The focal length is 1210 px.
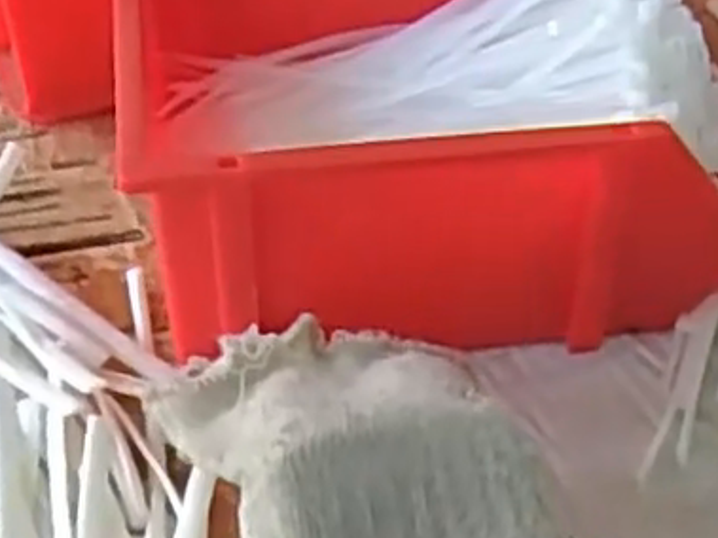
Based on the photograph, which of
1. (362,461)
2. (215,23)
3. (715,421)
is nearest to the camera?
(362,461)

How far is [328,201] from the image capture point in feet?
1.393

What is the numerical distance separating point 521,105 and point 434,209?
61mm

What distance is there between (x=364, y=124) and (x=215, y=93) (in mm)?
71

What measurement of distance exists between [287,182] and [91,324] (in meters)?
0.121

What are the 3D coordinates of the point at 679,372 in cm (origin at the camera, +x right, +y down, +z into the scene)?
(13.0, 4.2, 48.4)

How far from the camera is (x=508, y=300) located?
1.569 ft

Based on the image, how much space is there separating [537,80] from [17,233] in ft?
0.780

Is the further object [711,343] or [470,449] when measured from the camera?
[711,343]

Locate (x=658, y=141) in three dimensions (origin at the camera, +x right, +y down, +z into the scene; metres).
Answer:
(0.106, -0.045, 0.424)

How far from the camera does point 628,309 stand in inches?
18.95

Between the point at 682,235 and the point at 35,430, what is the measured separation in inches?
9.91

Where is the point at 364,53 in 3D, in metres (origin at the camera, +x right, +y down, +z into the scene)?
(0.003, -0.091, 0.515)

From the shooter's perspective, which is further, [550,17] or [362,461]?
[550,17]

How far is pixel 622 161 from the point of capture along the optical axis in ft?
1.409

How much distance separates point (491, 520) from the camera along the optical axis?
30.6 centimetres

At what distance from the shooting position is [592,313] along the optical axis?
1.579 feet

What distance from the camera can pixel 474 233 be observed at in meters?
0.452

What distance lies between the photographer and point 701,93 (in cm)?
48.0

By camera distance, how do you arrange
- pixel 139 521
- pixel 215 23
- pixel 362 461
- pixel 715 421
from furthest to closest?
1. pixel 215 23
2. pixel 715 421
3. pixel 139 521
4. pixel 362 461

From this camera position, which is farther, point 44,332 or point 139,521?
point 44,332

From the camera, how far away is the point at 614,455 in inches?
18.00

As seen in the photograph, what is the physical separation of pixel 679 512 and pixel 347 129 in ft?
0.649
